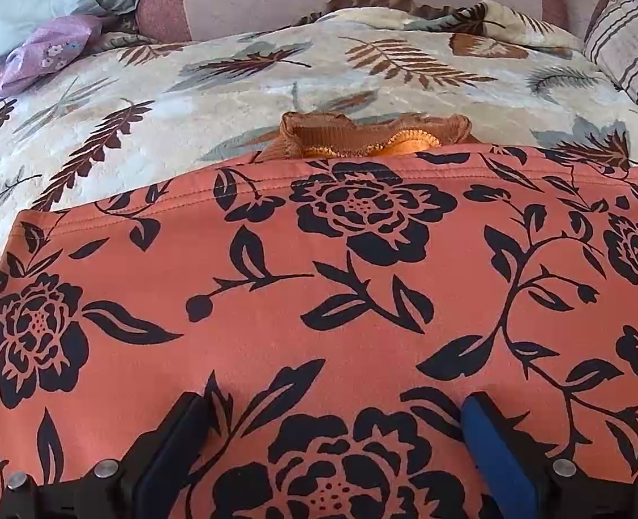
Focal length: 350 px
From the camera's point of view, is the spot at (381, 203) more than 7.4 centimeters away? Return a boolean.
True
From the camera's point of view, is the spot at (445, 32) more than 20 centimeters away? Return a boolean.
True
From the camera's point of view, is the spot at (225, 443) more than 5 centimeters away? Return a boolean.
True
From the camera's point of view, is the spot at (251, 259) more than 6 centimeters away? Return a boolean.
True
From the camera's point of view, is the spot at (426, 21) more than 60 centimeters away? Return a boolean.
False
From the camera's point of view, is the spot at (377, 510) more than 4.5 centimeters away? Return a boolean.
True
